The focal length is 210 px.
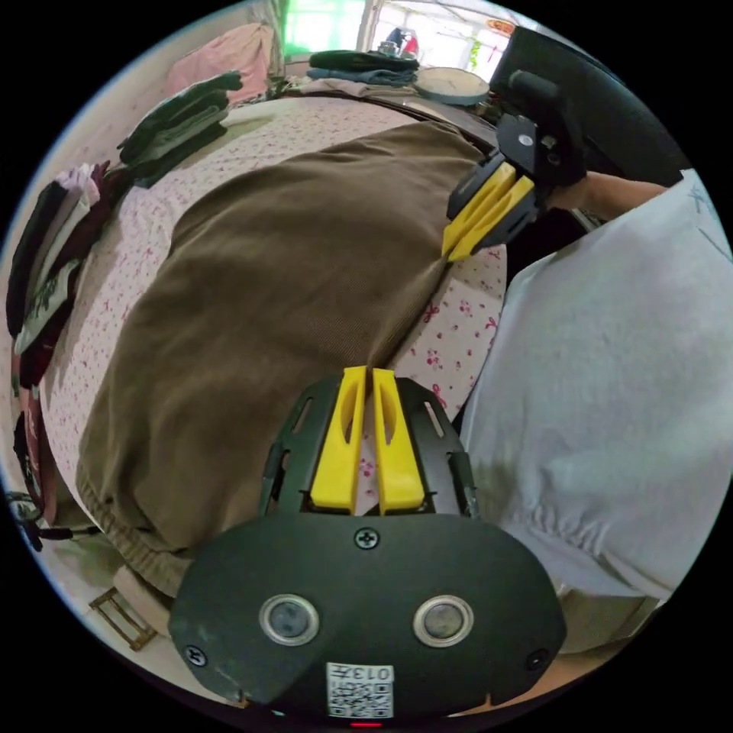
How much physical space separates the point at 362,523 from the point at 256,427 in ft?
0.48

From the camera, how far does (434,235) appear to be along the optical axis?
209mm

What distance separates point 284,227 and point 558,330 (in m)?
0.27

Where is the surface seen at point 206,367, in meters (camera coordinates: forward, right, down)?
(0.155, -0.142, -0.005)

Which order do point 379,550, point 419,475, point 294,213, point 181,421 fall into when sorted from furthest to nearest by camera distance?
1. point 294,213
2. point 181,421
3. point 419,475
4. point 379,550

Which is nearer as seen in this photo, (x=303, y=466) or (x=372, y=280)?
(x=303, y=466)

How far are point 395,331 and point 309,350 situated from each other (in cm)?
7.4

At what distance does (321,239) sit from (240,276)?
0.09 metres

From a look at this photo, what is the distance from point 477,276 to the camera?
0.741ft

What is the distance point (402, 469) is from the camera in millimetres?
70

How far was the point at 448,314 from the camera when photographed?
0.21 metres

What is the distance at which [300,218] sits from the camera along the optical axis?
7.34 inches

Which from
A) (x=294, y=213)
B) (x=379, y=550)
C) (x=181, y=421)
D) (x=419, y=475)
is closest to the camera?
(x=379, y=550)

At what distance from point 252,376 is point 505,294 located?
0.30 metres

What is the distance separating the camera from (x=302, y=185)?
0.632ft

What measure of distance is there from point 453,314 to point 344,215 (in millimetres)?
160

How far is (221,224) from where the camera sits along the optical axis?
167 mm

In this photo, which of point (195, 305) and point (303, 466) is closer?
point (303, 466)

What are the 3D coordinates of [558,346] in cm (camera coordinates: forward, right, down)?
(12.3, 14.3, -2.0)

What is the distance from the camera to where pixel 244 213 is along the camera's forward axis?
0.566ft

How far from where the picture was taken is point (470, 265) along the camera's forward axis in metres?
0.23

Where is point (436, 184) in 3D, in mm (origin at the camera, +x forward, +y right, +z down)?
(234, 99, -277)
